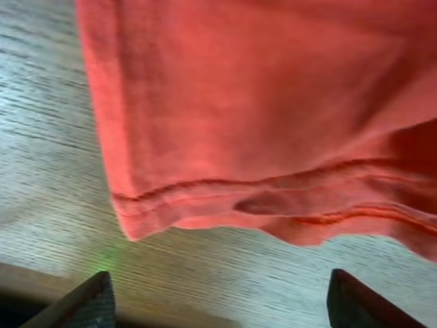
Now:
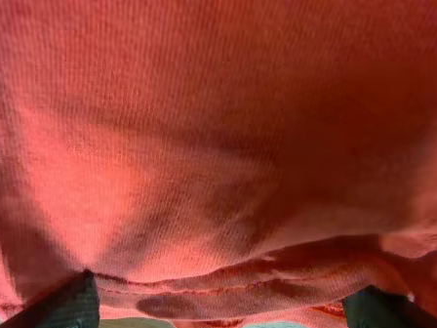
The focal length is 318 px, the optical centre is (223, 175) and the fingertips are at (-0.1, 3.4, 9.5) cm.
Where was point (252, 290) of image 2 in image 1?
[347, 186]
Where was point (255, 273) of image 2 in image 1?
[352, 167]
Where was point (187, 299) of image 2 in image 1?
[284, 198]
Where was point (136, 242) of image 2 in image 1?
[248, 133]
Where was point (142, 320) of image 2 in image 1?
[232, 231]
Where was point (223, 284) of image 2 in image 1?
[320, 182]
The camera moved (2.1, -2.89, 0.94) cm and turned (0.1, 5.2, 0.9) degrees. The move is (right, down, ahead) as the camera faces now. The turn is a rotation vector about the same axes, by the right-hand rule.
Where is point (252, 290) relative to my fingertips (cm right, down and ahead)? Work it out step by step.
Match in image 1: (347, 186)
Lens distortion: small
Without the rotation = (347, 186) rotated by (-0.1, -5.2, -0.9) degrees = (315, 185)
Disparity in y = 185 - 290 = -105 px
Pixels from centre = 185 - 175 = 10 px
Depth = (focal length * move down - pixels from centre * move ahead) / disparity = (318 * (-2.89) - 10 * 0.94) / (-105) = (-919.02 - 9.4) / (-105) = -928.42 / (-105) = 8.8 cm
Right of the camera = (x - centre x) * depth / focal length = (252 - 223) * 8.8 / 318 = 0.8 cm
Down from the camera = (y - centre y) * depth / focal length = (290 - 175) * 8.8 / 318 = 3.2 cm
Offset = (right, down, depth) - fingertips = (0.8, 3.2, 8.8) - (-0.1, 3.4, 9.5) = (0.9, -0.2, -0.7) cm
Would closing now pinch that exact spot? yes
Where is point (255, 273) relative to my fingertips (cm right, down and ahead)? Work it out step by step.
Match in image 1: (352, 167)
Lens distortion: small
Without the rotation = (352, 167) rotated by (-0.1, -5.2, -0.9) degrees = (319, 166)
Disparity in y = 166 - 273 = -107 px
Pixels from centre = 166 - 175 = -9 px
Depth = (focal length * move down - pixels from centre * move ahead) / disparity = (318 * (-2.89) - (-9) * 0.94) / (-107) = (-919.02 - (-8.46)) / (-107) = -910.56 / (-107) = 8.5 cm
Right of the camera = (x - centre x) * depth / focal length = (255 - 223) * 8.5 / 318 = 0.9 cm
Down from the camera = (y - centre y) * depth / focal length = (273 - 175) * 8.5 / 318 = 2.6 cm
Offset = (right, down, depth) - fingertips = (0.9, 2.6, 8.5) - (-0.1, 3.4, 9.5) = (1.0, -0.8, -1.0) cm
Would closing now pinch that exact spot? maybe
